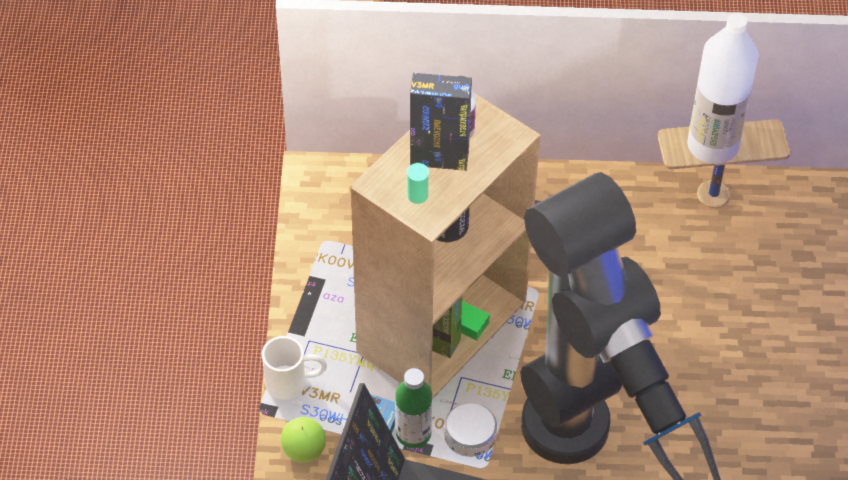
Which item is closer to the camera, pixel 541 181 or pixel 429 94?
pixel 429 94

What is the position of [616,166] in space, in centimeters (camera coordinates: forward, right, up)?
(368.1, 34.1, 13.0)

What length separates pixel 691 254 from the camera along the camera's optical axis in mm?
3570

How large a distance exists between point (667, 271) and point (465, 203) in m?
0.61

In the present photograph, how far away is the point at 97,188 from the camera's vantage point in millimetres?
4627

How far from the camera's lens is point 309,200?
3.63 metres

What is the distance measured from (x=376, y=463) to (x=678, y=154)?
0.76 meters

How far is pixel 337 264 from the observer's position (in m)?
3.55

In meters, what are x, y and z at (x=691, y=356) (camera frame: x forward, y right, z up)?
(3.449, 0.444, -0.193)

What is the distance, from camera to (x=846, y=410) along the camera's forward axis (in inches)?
133.47

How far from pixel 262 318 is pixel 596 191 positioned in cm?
164.0

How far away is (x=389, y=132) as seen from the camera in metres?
3.83

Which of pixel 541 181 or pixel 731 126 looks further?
pixel 541 181

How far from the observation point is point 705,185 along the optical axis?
3648 mm

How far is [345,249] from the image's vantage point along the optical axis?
3570 millimetres

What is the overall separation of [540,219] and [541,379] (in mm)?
374

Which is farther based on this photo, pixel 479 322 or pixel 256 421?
pixel 256 421
